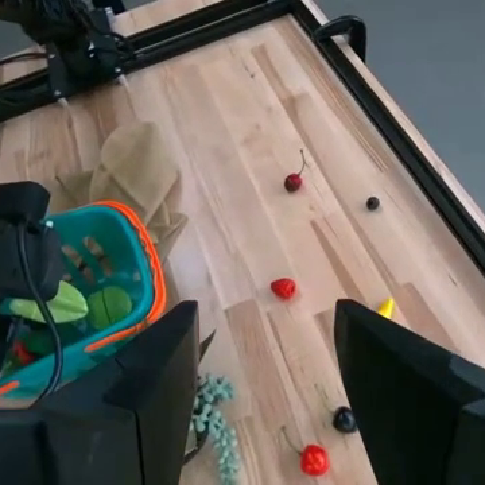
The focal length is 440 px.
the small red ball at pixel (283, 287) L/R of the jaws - Right
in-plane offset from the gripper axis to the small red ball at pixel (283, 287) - Right by 47 millimeters and down by 159 millimeters
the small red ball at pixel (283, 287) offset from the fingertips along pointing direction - 336 millimeters
